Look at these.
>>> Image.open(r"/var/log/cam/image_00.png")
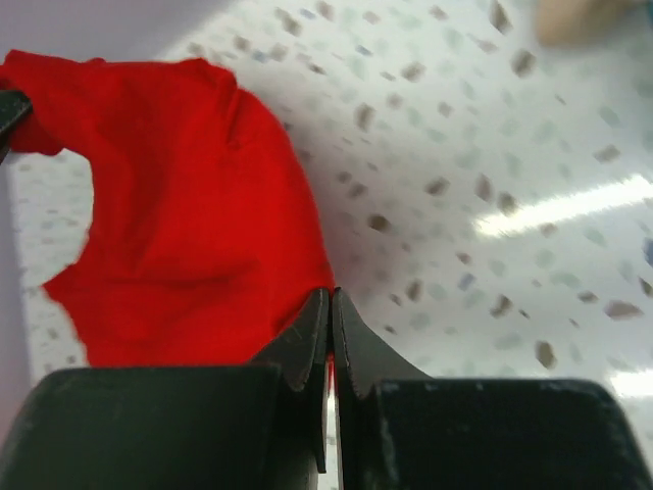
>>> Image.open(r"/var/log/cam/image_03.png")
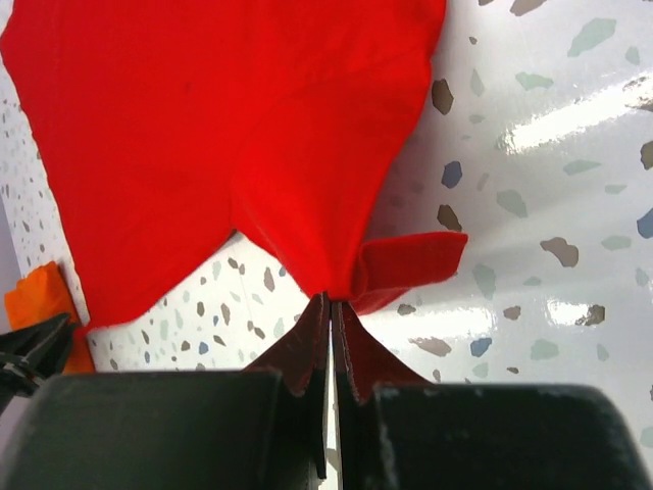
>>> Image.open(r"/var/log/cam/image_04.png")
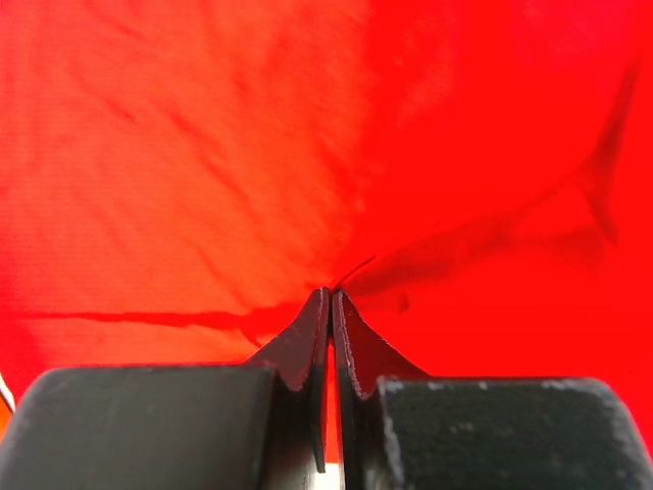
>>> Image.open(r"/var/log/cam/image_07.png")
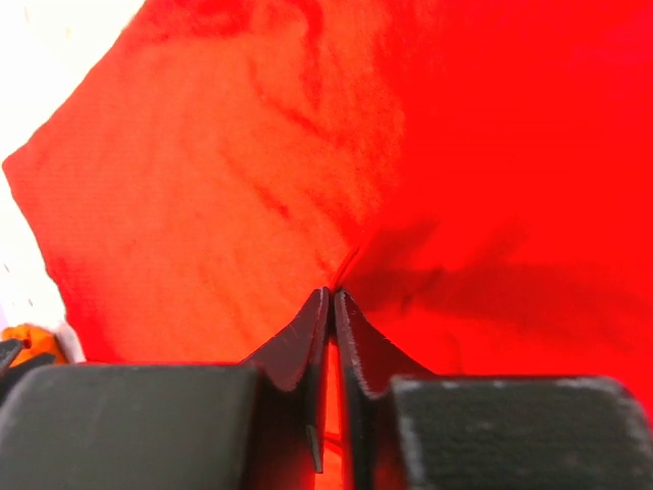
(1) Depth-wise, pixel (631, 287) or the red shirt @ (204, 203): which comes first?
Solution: pixel (631, 287)
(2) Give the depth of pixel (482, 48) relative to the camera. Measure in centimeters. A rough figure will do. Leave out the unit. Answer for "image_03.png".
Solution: 22
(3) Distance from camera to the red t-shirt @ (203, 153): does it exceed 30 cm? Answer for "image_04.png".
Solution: no
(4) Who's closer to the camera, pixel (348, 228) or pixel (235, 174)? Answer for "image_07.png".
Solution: pixel (348, 228)
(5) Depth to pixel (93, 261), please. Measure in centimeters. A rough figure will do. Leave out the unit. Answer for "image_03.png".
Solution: 53
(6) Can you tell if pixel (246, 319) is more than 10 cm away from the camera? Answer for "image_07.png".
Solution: yes
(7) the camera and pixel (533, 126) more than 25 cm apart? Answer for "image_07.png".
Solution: no
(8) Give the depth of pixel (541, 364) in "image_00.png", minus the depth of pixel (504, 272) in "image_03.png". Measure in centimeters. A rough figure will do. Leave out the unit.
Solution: 8
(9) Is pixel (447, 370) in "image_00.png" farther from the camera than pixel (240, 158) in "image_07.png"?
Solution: yes
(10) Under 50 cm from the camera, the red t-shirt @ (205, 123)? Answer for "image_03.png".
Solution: yes
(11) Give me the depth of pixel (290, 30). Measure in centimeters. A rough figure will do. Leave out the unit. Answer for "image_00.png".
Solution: 43
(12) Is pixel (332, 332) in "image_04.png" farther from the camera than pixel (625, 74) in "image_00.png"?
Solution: no
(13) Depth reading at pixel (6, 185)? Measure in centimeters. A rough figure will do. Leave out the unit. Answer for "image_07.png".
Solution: 43
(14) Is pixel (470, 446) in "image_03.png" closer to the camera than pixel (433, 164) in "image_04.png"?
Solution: yes
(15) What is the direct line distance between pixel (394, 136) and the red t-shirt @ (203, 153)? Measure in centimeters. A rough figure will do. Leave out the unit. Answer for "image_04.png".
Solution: 11
